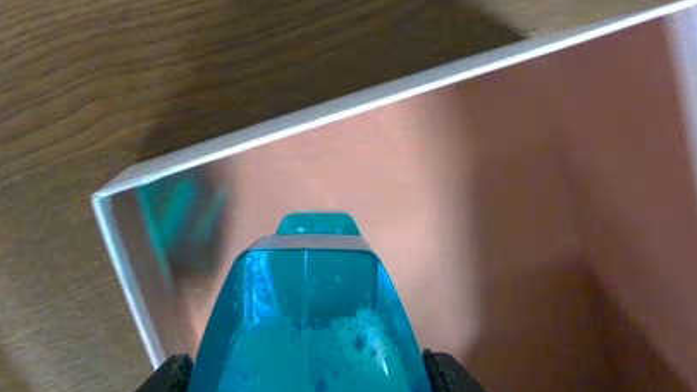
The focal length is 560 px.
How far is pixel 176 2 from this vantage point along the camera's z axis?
22.5cm

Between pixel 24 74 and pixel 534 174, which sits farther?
pixel 534 174

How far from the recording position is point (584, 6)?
0.891 feet

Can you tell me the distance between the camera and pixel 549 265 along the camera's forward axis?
28.4cm

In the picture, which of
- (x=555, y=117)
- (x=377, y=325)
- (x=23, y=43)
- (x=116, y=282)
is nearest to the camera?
(x=377, y=325)

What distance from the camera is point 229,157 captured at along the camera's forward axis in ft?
0.780

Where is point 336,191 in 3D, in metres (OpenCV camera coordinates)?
(-0.006, -0.002, 0.252)

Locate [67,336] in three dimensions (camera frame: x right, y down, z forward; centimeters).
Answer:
(-12.0, 6.0, 23.2)

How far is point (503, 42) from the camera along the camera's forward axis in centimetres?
26.4

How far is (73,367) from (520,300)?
0.210m

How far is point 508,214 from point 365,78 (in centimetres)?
9.6

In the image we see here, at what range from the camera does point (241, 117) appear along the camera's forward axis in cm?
23.8

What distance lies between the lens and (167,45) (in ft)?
0.744

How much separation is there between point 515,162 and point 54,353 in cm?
22.5

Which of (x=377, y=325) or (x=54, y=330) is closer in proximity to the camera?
(x=377, y=325)

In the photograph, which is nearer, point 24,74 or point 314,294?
point 314,294

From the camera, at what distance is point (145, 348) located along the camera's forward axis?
23.6 centimetres

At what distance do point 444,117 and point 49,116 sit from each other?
171mm

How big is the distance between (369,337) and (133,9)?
7.65 inches

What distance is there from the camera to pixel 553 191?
0.279 meters

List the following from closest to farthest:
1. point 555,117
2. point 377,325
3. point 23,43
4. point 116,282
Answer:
point 377,325, point 23,43, point 116,282, point 555,117

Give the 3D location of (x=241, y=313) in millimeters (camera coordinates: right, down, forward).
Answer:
(-16, 17, 80)
